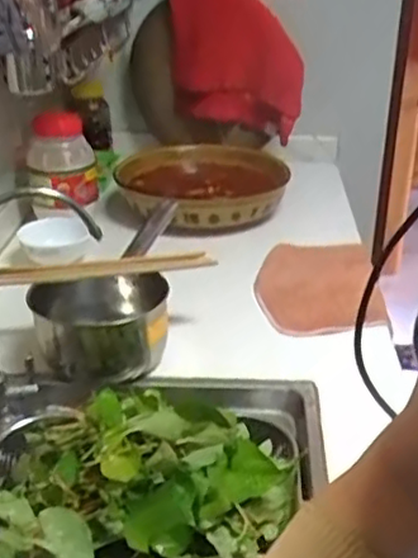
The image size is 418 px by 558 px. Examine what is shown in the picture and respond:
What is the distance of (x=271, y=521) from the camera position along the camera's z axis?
66.8 cm

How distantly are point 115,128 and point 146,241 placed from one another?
0.67 meters

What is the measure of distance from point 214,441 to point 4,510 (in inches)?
8.32

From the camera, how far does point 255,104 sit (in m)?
1.39

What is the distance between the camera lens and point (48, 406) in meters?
0.83

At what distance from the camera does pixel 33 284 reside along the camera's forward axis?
0.85 m

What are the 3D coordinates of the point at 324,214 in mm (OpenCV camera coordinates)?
(255, -141, 1546)

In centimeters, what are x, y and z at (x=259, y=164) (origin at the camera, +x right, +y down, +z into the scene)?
(9.9, -22.6, 140.0)

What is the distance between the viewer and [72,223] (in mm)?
1223

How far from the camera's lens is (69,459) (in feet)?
2.27

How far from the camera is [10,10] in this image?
3.210 ft

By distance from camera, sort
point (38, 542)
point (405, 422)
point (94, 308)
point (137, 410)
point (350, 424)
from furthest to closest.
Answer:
point (350, 424) > point (94, 308) > point (137, 410) > point (38, 542) > point (405, 422)

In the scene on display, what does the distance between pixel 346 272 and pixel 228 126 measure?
17.84 inches

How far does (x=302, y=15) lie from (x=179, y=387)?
89.3 cm

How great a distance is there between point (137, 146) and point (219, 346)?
50.7 centimetres

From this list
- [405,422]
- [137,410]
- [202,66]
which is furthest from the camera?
[202,66]

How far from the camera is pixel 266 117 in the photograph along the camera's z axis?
140.1 cm

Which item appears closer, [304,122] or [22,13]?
[22,13]

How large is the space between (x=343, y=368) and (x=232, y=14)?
2.704ft

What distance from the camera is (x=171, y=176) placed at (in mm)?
1347

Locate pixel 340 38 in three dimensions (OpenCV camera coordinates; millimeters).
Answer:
(265, -484, 1435)

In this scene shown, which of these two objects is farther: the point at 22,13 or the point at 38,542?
the point at 22,13

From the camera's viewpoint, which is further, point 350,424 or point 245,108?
point 350,424
